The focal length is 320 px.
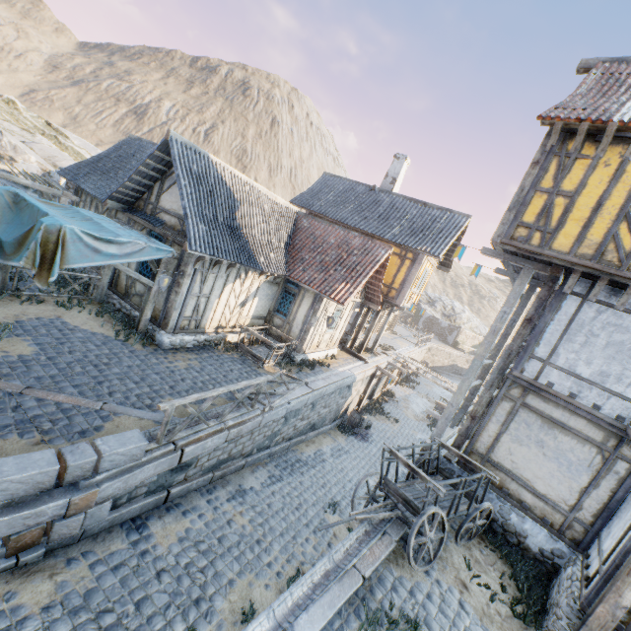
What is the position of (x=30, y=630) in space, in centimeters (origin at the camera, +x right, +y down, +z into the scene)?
(-365, 402, 403)

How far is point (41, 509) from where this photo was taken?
180 inches

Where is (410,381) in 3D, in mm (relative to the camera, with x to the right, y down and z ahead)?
(9504, 6549, 31516)

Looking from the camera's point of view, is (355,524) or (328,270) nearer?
(355,524)

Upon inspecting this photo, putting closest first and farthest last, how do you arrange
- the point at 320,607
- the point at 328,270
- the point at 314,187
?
the point at 320,607, the point at 328,270, the point at 314,187

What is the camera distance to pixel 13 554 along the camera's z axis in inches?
178

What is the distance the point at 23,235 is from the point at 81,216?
6.82ft

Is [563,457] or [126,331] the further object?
[126,331]

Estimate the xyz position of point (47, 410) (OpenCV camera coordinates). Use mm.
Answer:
(-5220, 1855, 6152)

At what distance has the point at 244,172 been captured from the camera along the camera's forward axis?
69.6 metres

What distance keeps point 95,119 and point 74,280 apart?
69327 mm

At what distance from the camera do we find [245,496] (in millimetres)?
8406

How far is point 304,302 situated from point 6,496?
10.8 metres

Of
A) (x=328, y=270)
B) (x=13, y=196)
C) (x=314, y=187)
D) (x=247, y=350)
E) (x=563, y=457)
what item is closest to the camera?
(x=563, y=457)

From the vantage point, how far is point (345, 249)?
572 inches

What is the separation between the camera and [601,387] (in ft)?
23.9

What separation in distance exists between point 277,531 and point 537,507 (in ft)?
21.2

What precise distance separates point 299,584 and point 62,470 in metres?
4.02

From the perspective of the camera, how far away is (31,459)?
4527 mm

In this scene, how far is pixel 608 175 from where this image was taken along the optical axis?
23.4 feet

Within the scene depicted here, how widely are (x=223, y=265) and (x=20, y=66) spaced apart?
9131 cm

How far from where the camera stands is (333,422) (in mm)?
16672

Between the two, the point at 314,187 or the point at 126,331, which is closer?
the point at 126,331
